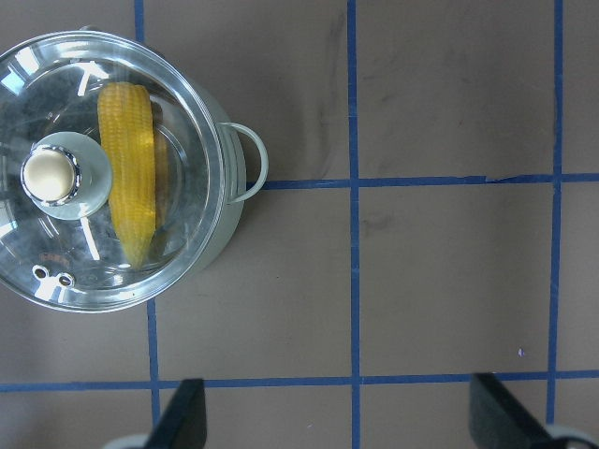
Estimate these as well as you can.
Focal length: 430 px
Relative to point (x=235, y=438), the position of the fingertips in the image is higher.
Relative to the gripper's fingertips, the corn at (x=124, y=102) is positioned 0.170 m to the left, 0.145 m up and 0.238 m forward.
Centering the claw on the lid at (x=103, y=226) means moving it 0.189 m to the left and 0.035 m up.
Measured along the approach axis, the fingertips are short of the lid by 0.229 m.
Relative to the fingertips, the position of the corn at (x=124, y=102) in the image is higher.
